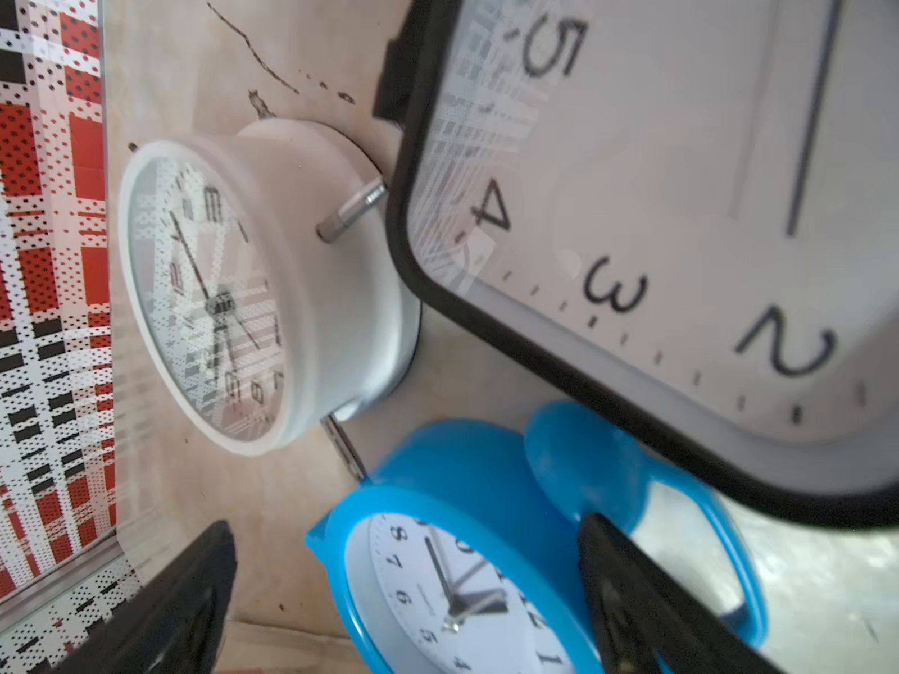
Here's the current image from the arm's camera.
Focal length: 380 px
Input: Is the robot's tool lined up with the white round clock located at (229, 291), allowing 5 centimetres of error?
A: No
B: Yes
Output: A: No
Input: What distance is the black-framed clock located at (673, 233) from the robot's fingertips?
A: 8.6 centimetres
B: 39.8 centimetres
C: 18.5 centimetres
D: 85.4 centimetres
Output: A: 8.6 centimetres
Input: How far in front of the tool tip does the white round clock located at (229, 291) sit along the gripper's axis, ignoring sideways offset?
A: 6.2 centimetres
B: 10.2 centimetres
C: 28.0 centimetres
D: 16.9 centimetres
Output: A: 6.2 centimetres
